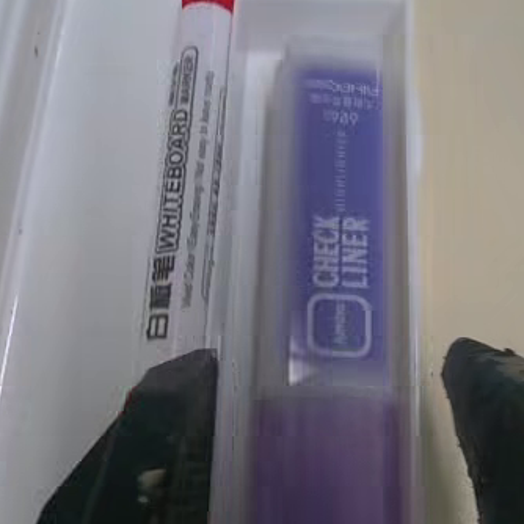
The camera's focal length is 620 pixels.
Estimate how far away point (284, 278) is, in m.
0.110
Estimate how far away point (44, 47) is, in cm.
14.0
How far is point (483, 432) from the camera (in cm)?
9.2
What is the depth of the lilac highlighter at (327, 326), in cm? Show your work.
Real size ≈ 2.5 cm
Endpoints: (259, 326), (402, 326)
Size in pixels = 402 - 259 = 143 px
Distance from the camera = focal length · real size / size in pixels = 620 · 2.5 / 143 = 10.8 cm
